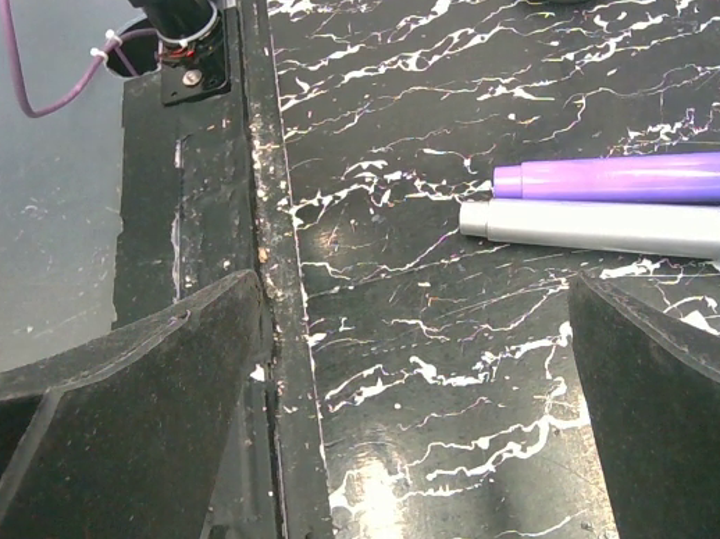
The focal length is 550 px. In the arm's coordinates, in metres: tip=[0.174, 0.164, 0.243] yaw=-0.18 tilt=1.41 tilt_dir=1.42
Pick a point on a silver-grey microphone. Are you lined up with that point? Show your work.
Silver-grey microphone: at (638, 228)
Where the gripper would land if lowered vertically: (468, 431)
Offset right in the image ≈ 0.120 m
Offset up in the image ≈ 0.118 m
Image right, in the arm's axes = (cos(yaw), sin(yaw)) = (cos(-0.18), sin(-0.18)) = (0.984, -0.179)
Image up, in the arm's axes = (-sin(yaw), cos(yaw)) = (0.179, 0.984)
Move = offset right × image right + offset up × image up = 0.120 × (0.984, -0.179) + 0.118 × (0.179, 0.984) = (0.139, 0.095) m
Goal = tip + move = (0.174, 0.164) + (0.139, 0.095) = (0.313, 0.259) m
Length of the move = √(0.139² + 0.095²) = 0.168 m
Lined up (within 0.02 m)? 0.168 ≥ 0.02, so no
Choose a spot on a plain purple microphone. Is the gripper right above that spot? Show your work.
Plain purple microphone: at (673, 172)
Where the gripper would land if lowered vertically: (468, 431)
Offset right in the image ≈ 0.149 m
Offset up in the image ≈ 0.157 m
Image right, in the arm's axes = (cos(yaw), sin(yaw)) = (cos(-0.18), sin(-0.18)) = (0.984, -0.179)
Image up, in the arm's axes = (-sin(yaw), cos(yaw)) = (0.179, 0.984)
Move = offset right × image right + offset up × image up = 0.149 × (0.984, -0.179) + 0.157 × (0.179, 0.984) = (0.175, 0.128) m
Goal = tip + move = (0.174, 0.164) + (0.175, 0.128) = (0.349, 0.292) m
Length of the move = √(0.175² + 0.128²) = 0.217 m
Lined up (within 0.02 m)? 0.217 ≥ 0.02, so no
